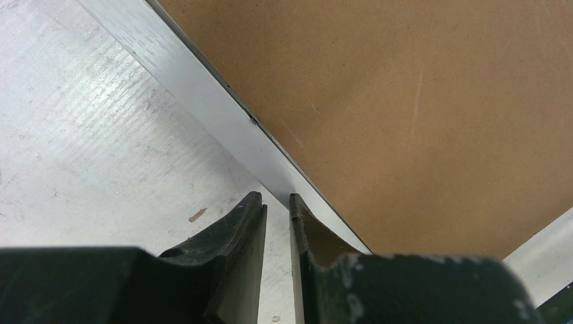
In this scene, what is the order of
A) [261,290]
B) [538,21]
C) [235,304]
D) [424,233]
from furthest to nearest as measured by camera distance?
[261,290], [424,233], [538,21], [235,304]

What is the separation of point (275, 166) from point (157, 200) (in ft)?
0.227

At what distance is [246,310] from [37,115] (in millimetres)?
126

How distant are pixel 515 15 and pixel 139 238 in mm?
227

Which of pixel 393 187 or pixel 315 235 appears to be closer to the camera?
pixel 315 235

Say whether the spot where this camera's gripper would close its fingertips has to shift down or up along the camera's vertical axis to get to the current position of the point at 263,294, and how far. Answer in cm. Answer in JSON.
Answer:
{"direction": "down", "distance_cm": 7.5}

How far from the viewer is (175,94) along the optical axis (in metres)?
0.130

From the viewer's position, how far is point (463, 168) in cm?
17.1

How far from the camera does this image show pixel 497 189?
0.602 feet

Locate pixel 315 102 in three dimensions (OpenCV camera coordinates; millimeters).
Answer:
(14, -29, 135)

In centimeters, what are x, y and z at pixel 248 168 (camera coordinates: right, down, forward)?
(-1.8, 0.1, 14.5)

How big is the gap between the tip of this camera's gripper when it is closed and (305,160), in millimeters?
25

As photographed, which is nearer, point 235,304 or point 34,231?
point 235,304

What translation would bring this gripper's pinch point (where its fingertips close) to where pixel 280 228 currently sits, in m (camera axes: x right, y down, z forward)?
(0.002, 0.023, 0.038)

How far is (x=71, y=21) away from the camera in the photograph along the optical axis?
120 millimetres

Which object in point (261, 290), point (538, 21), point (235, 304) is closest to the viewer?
point (235, 304)

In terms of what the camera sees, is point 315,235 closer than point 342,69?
Yes

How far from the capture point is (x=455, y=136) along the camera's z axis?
16.0 centimetres

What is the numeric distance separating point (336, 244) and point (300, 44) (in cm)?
8.5

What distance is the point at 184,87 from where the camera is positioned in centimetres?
12.8

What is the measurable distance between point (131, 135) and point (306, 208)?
0.093 metres

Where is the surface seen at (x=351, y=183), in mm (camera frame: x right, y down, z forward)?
(36, 9, 157)

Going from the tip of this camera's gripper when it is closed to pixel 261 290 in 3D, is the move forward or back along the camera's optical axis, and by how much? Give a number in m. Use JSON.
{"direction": "forward", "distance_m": 0.056}

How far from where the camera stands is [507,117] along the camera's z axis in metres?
0.163

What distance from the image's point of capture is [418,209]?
0.576 feet

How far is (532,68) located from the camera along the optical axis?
0.503 ft

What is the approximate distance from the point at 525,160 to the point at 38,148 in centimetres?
26.8
